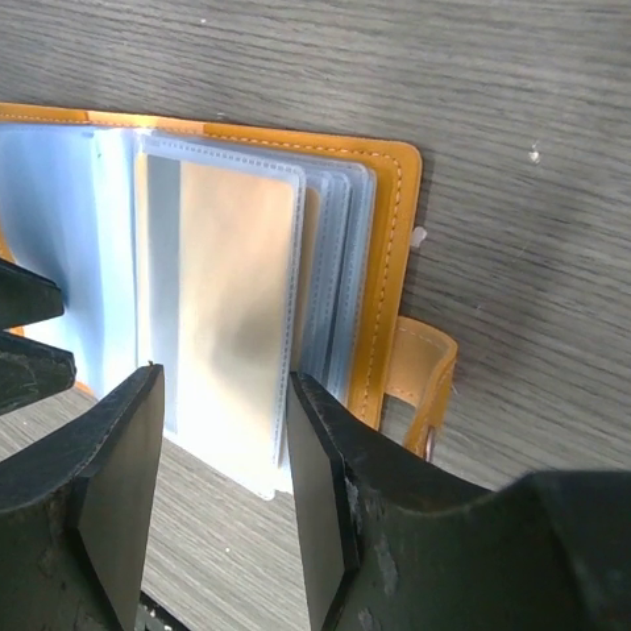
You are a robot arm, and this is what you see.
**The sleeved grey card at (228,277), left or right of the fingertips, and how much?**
Approximately 0.002m to the right.

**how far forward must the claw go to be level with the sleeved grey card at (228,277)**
Something like 0.022m.

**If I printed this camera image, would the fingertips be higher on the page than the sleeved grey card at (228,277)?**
No.

